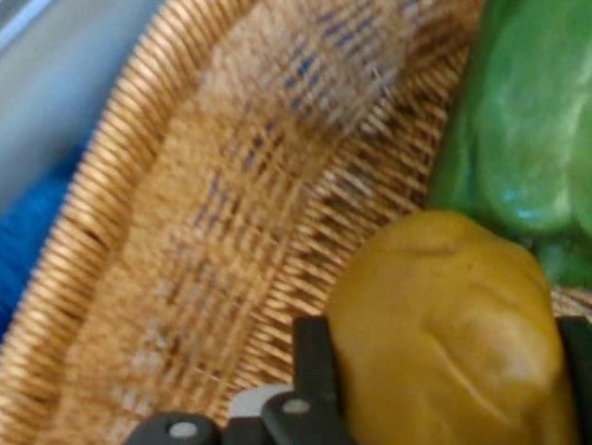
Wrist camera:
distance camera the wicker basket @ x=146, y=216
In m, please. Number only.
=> 0.254
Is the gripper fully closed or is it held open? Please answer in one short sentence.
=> The gripper is held open, with its fingers on either side of an object.
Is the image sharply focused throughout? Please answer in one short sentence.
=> No, the image is somewhat blurry.
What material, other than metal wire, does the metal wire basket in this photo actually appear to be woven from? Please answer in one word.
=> Wicker
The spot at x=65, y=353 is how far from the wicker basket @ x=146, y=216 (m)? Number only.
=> 0.041
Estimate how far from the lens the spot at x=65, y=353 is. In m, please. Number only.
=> 0.240
